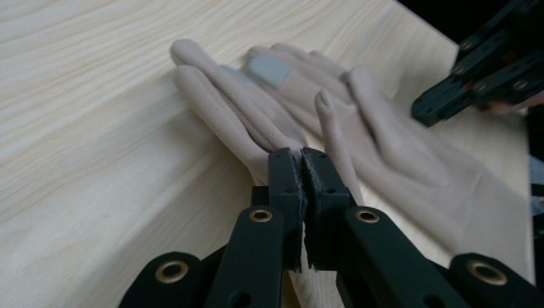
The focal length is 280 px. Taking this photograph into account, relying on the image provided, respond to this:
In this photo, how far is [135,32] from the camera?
186 mm

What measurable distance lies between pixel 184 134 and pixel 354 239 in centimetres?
12.3

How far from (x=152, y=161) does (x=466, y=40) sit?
25.5 centimetres

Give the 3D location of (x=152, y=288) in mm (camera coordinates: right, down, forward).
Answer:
(-23, 26, 53)

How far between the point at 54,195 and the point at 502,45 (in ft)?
0.988

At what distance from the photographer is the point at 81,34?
0.170 meters

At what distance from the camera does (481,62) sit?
213mm

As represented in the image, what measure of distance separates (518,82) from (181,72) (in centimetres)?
22.3

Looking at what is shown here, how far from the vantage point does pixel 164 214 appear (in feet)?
0.445

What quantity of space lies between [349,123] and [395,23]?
200 millimetres

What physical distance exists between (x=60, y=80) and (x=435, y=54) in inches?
14.26

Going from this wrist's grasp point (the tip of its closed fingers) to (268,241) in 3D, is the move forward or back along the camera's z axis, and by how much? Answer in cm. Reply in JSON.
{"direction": "back", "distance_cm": 5.1}

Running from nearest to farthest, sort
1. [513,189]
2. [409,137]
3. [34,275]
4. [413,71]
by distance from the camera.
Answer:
1. [34,275]
2. [409,137]
3. [513,189]
4. [413,71]

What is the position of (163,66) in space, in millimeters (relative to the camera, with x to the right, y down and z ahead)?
(-70, -57, 180)

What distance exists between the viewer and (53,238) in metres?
0.116

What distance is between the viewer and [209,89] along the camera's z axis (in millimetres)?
142

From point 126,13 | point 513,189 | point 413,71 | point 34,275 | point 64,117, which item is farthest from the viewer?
point 413,71

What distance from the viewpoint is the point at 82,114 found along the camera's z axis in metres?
0.146

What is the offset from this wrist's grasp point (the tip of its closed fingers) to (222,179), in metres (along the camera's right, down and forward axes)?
(-0.037, 0.006, 0.042)

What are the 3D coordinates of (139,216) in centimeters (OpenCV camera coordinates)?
(-6.3, 2.9, 13.2)

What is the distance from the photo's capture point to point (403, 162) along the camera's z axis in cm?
20.0

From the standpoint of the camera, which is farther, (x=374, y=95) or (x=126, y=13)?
(x=374, y=95)

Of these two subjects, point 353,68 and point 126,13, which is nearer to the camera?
point 126,13

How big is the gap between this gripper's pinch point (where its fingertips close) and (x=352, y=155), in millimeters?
94

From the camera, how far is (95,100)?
15.2 cm

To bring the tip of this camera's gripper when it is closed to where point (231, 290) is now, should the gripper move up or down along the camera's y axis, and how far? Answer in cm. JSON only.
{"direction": "down", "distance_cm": 1.7}

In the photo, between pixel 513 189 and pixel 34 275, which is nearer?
pixel 34 275
